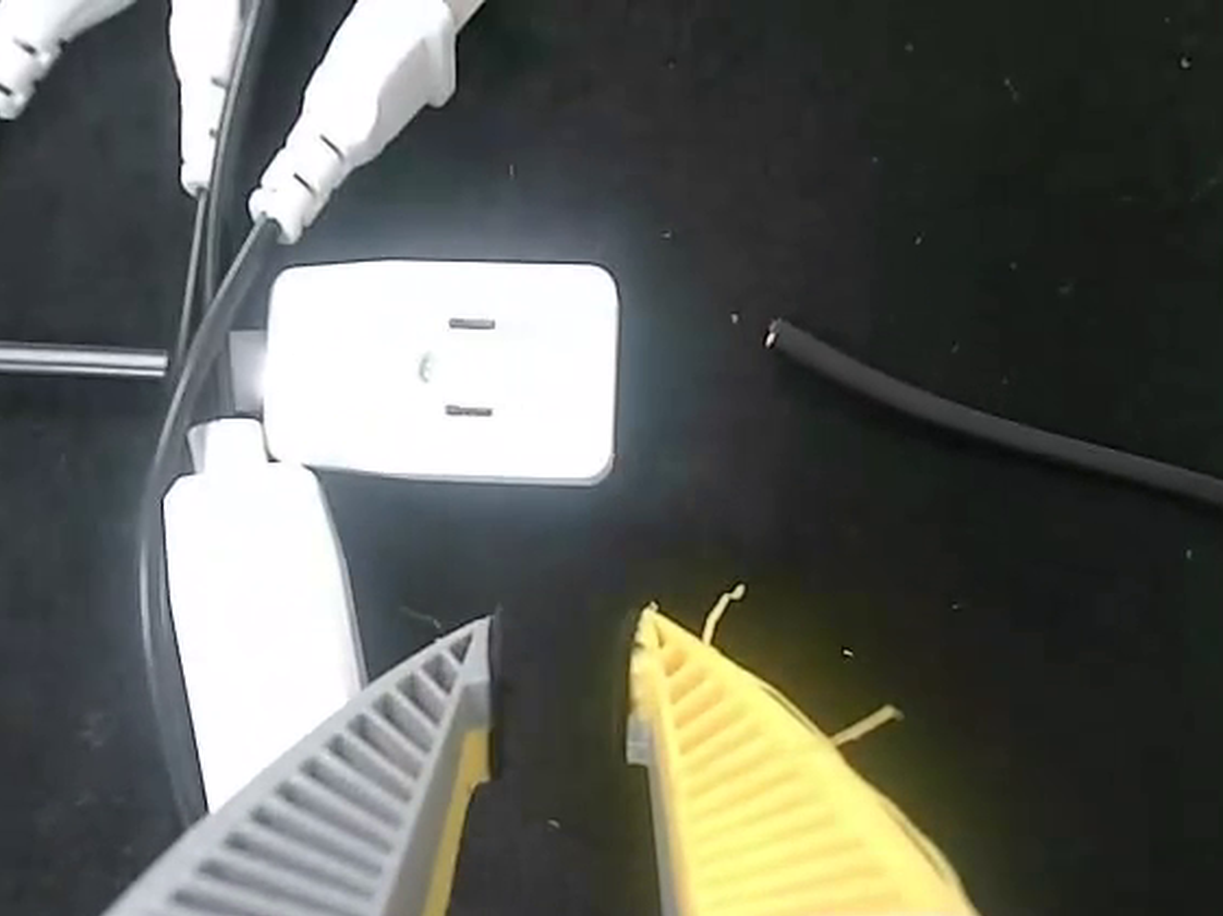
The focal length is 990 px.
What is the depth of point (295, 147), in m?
0.141
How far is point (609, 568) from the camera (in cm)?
15.9
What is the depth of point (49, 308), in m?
0.154
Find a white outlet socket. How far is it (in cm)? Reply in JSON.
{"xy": [441, 371], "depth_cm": 13.9}
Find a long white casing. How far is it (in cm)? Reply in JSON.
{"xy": [258, 622], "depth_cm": 12.8}
